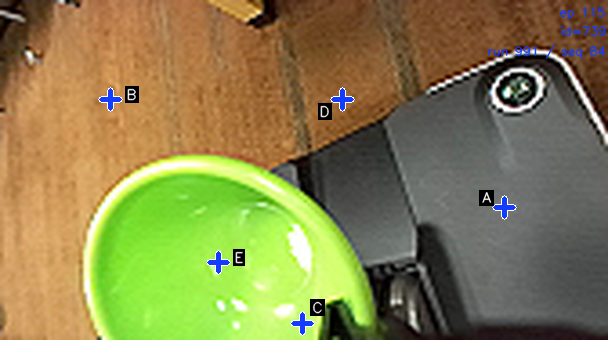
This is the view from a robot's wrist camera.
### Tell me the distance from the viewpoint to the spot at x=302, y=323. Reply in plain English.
The camera sees the spot at x=302, y=323 at a depth of 15.4 cm.

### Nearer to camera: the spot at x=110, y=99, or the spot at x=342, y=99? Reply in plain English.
Of the spot at x=110, y=99 and the spot at x=342, y=99, the lower depth value goes to the spot at x=342, y=99.

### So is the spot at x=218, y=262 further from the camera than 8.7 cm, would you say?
yep

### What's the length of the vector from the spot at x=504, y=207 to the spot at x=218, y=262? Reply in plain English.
The distance of the spot at x=504, y=207 from the spot at x=218, y=262 is about 39.0 cm.

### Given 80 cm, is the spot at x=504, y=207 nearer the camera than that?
yep

